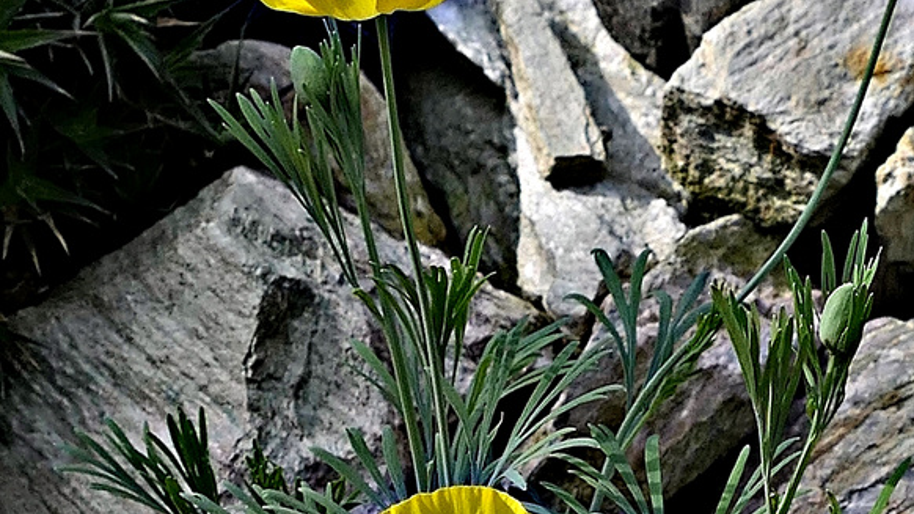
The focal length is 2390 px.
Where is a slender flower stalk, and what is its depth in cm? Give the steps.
Pixel: (413, 258)
Edge pixels: (380, 14), (448, 483)
Apparent size = sqrt((448 - 380)^2 + (483 - 14)^2) = 474 px
Actual size: about 10.7 cm
Distance = focal length * actual size / apparent size = 2390 * 10.7 / 474 = 54.0 cm
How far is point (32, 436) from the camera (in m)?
0.733
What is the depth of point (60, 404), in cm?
73.4
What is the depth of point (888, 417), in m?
0.670
